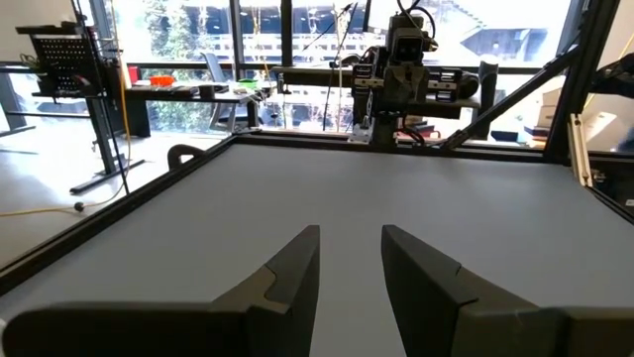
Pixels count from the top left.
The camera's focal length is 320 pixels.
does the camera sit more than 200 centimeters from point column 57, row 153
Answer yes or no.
yes
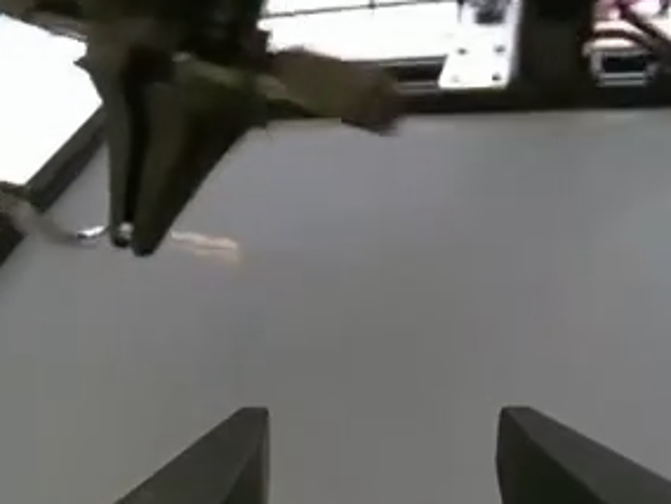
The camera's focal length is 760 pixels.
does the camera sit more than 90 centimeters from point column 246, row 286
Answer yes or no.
no
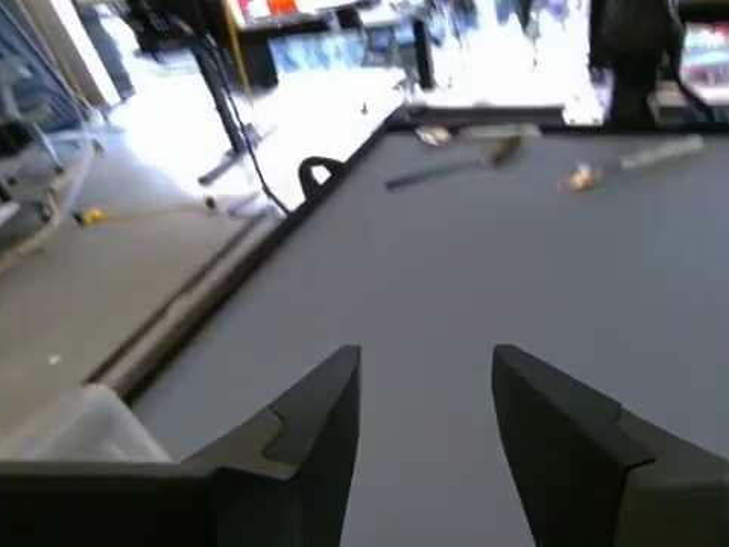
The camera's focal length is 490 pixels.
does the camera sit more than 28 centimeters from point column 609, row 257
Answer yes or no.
yes
